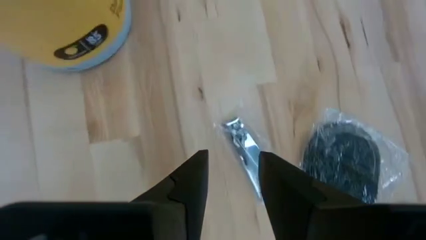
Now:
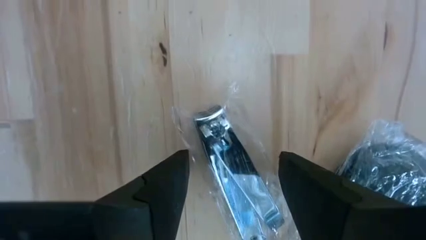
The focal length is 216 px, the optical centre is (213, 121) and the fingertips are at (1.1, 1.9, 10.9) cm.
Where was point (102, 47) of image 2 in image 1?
[170, 93]
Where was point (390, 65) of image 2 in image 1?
[326, 78]
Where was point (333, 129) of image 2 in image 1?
[302, 118]
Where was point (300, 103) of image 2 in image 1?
[279, 107]
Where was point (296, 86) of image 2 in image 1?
[274, 99]
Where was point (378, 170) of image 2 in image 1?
[332, 140]
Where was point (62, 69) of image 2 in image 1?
[152, 106]
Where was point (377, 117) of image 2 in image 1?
[327, 107]
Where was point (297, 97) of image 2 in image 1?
[277, 105]
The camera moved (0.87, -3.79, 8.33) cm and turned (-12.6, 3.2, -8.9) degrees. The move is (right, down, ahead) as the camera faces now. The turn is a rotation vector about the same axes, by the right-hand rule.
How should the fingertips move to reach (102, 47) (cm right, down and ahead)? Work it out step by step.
In image 1: (170, 93)
Lens distortion: small
Corrected for the turn = (170, 93) rotated by (12.6, -3.2, 8.9) degrees = (163, 34)
Disparity in x = 163 - 102 = 61 px
Pixels from centre = 163 - 213 = -50 px
Depth = (focal length × move right - pixels from centre × move ahead) / disparity = (216 × 0.87 - (-50) × 8.33) / 61 = (187.92 - (-416.5)) / 61 = 604.42 / 61 = 9.9 cm
Right of the camera = (x - centre x) × depth / focal length = (102 - 213) × 9.9 / 216 = -5.1 cm
Down from the camera = (y - centre y) × depth / focal length = (47 - 121) × 9.9 / 216 = -3.4 cm
Offset = (right, down, depth) - fingertips = (-5.1, -3.4, 9.9) - (1.1, 1.9, 10.9) = (-6.2, -5.3, -1.0) cm
Between the fingers? no
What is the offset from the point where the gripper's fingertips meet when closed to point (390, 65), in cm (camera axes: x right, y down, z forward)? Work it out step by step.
In image 1: (326, 78)
Lens distortion: small
Corrected for the turn = (326, 78) rotated by (12.6, -3.2, 8.9) degrees = (327, 46)
Disparity in x = 327 - 390 = -63 px
Pixels from centre = 327 - 213 = 114 px
Depth = (focal length × move right - pixels from centre × move ahead) / disparity = (216 × 0.87 - 114 × 8.33) / (-63) = (187.92 - 949.62) / (-63) = -761.7 / (-63) = 12.1 cm
Right of the camera = (x - centre x) × depth / focal length = (390 - 213) × 12.1 / 216 = 9.9 cm
Down from the camera = (y - centre y) × depth / focal length = (65 - 121) × 12.1 / 216 = -3.1 cm
Offset = (right, down, depth) - fingertips = (9.9, -3.1, 12.1) - (1.1, 1.9, 10.9) = (8.8, -5.0, 1.2) cm
Between the fingers? no
